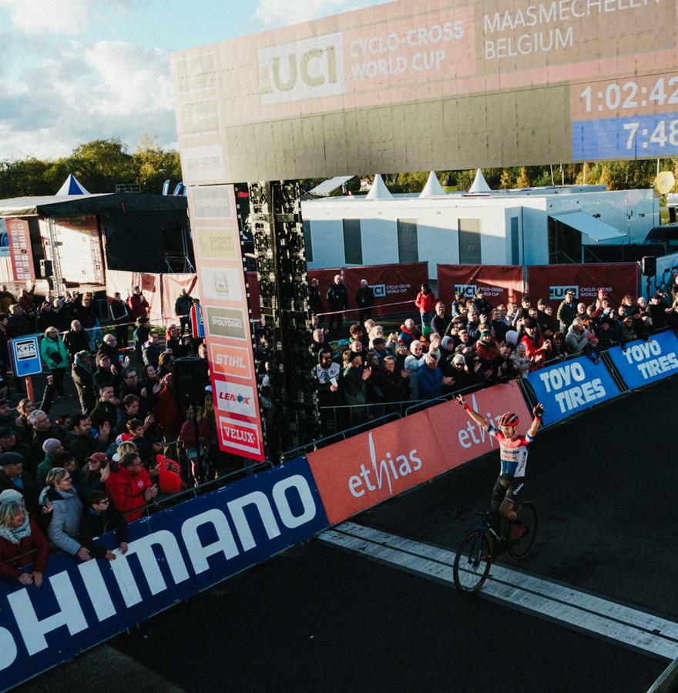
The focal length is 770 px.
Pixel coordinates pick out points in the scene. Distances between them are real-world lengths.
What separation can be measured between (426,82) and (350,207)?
2059cm

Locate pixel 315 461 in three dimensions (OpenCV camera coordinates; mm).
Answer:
(-320, 1569, 10461)

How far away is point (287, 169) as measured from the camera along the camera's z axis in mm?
11391

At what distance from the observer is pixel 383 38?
9969 millimetres

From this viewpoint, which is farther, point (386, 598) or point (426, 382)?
point (426, 382)

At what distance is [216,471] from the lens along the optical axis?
11.9 metres

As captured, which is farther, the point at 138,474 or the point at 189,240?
the point at 189,240

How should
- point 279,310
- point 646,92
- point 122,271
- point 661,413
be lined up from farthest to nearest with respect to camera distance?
point 122,271
point 661,413
point 279,310
point 646,92

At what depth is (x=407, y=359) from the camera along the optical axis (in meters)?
13.8

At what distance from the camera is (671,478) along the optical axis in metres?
11.5

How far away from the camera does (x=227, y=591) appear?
900 centimetres

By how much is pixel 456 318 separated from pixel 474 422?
4.44 metres

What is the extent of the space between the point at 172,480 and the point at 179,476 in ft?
0.76

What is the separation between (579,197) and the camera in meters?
27.8

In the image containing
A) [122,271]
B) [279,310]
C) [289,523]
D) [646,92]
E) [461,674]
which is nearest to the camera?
[461,674]

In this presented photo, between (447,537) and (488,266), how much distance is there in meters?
16.2

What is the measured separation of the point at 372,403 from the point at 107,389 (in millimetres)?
4415

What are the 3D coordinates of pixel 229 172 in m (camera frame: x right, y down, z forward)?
(-1.67, -2.66, 11.76)

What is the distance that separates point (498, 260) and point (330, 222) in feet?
26.2

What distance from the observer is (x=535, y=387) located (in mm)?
14414

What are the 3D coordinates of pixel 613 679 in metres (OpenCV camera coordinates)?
(2.47, 3.00, 6.92)

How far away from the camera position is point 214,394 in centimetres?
1162

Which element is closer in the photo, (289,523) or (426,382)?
(289,523)
